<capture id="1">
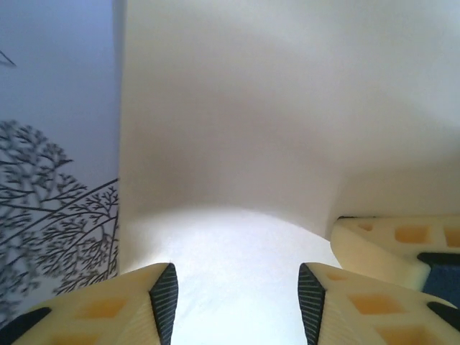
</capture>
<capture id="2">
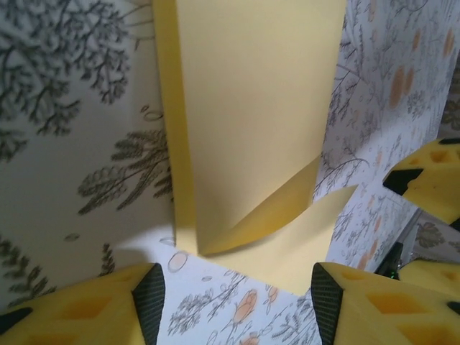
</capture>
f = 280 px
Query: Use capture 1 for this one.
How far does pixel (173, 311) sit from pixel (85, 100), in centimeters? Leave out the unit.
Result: 7.2
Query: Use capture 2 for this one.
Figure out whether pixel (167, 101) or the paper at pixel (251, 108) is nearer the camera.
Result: pixel (167, 101)
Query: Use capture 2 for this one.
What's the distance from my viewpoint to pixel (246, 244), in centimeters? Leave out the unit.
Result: 12.7
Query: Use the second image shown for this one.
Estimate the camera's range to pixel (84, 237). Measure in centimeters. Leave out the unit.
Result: 7.6
